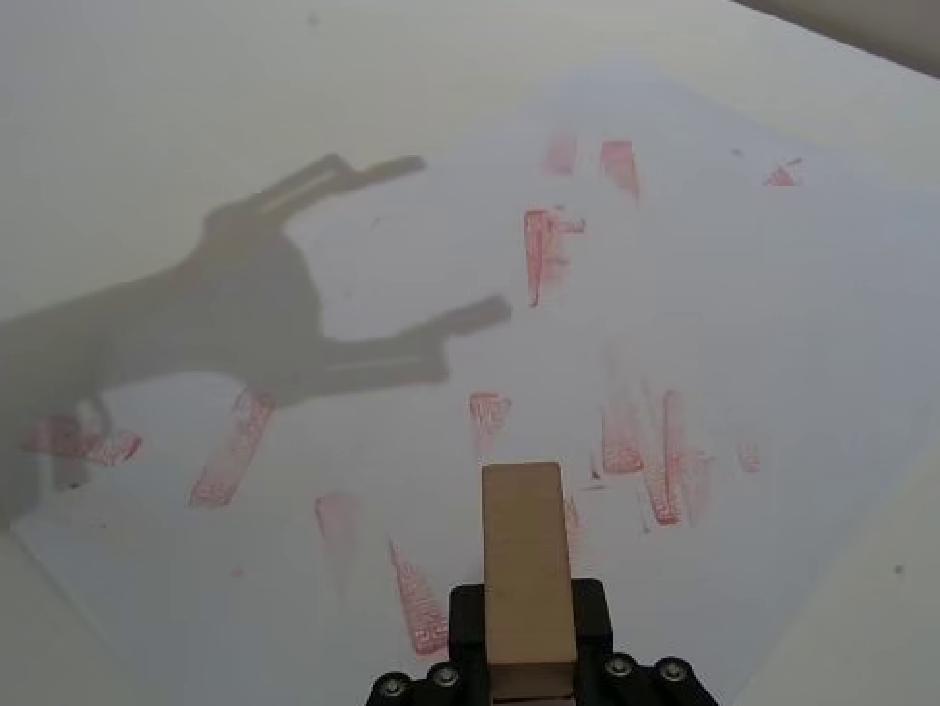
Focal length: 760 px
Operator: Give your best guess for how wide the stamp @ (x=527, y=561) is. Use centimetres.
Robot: 1.8cm
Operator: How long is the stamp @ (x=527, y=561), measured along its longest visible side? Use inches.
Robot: 2.0in
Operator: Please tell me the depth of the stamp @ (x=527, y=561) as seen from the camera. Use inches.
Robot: 6.3in
